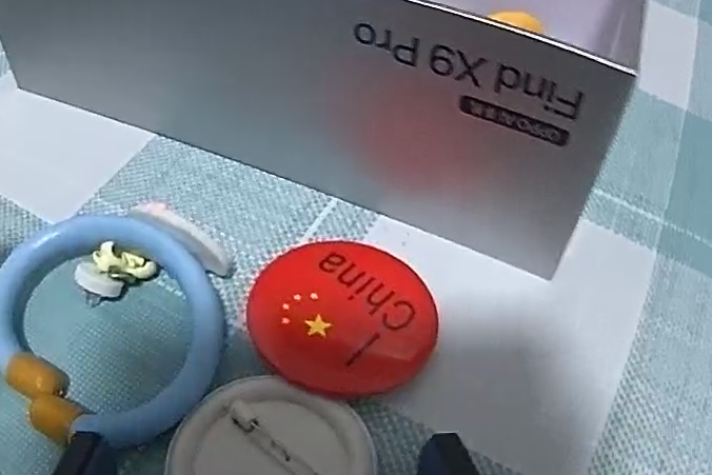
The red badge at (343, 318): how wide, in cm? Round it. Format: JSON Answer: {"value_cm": 4}
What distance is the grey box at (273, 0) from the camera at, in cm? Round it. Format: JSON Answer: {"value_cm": 13}
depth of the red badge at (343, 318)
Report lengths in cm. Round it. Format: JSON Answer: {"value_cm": 14}
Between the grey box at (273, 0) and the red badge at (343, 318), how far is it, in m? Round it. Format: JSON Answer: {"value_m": 0.07}
